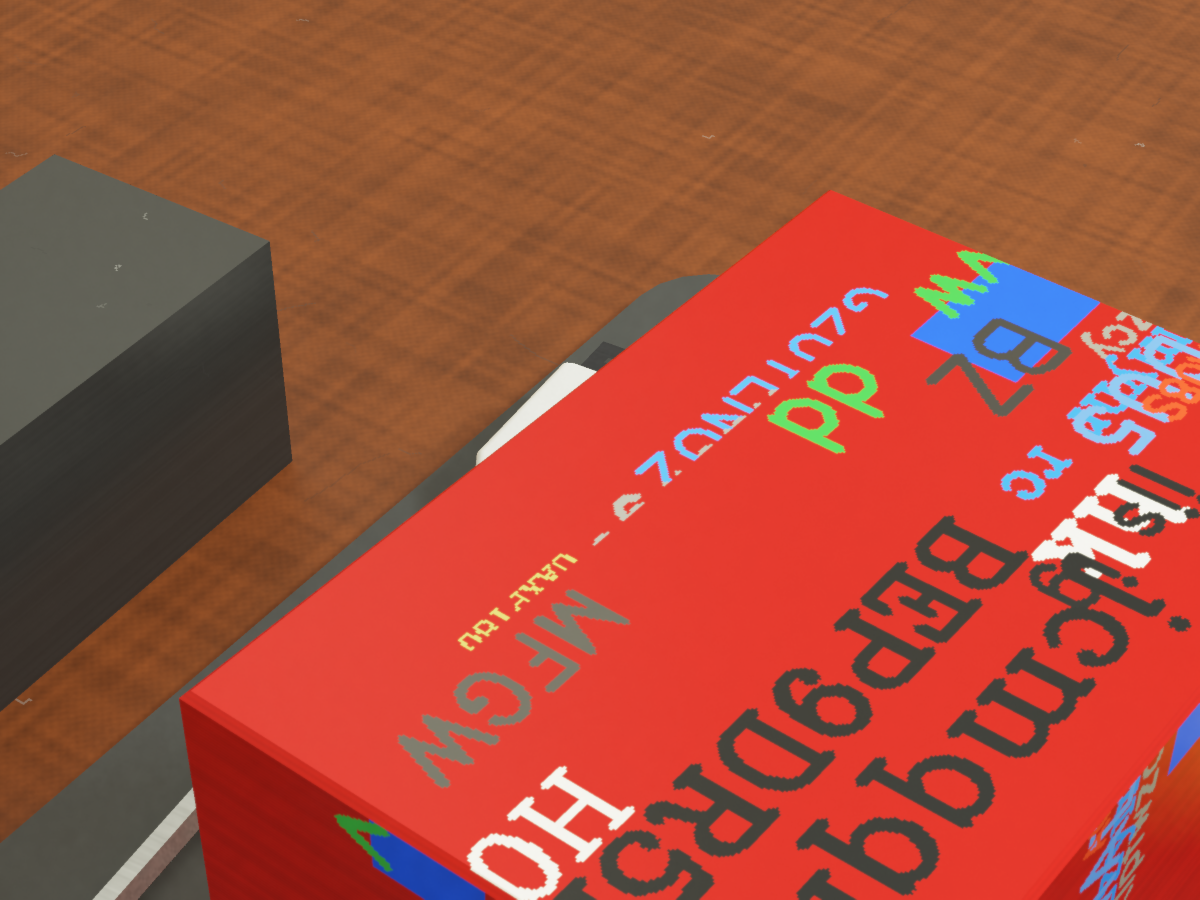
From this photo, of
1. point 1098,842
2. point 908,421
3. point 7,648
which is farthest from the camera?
point 7,648

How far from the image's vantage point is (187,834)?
1.010ft

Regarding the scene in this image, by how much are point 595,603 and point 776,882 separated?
36mm

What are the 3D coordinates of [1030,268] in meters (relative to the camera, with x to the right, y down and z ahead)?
(0.074, -0.031, 0.413)

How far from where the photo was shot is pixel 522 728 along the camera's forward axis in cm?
20.7

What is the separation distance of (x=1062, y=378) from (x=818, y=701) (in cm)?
5.4

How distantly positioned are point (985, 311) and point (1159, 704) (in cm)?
5.8

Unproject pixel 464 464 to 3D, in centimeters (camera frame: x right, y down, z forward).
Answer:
(-2.1, 0.2, 36.9)

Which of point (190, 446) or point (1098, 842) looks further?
point (190, 446)

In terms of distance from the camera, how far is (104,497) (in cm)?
33.4

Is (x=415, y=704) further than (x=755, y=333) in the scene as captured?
No

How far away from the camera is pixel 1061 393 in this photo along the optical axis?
0.243 meters

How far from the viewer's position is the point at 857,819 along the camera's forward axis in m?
0.199

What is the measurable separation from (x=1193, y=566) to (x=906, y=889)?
49mm

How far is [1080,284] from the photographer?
40.9cm

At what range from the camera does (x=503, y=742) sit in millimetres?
206

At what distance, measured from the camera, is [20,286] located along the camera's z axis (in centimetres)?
33.7

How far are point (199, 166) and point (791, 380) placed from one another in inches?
8.56

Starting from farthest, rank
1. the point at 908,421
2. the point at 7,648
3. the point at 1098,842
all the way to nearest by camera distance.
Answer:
1. the point at 7,648
2. the point at 908,421
3. the point at 1098,842

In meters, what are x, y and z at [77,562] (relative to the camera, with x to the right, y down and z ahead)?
(-0.073, 0.016, 0.334)

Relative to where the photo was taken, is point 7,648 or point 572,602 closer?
point 572,602

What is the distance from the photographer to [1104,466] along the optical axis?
234 millimetres

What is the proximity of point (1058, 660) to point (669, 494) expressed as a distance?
4.1 cm
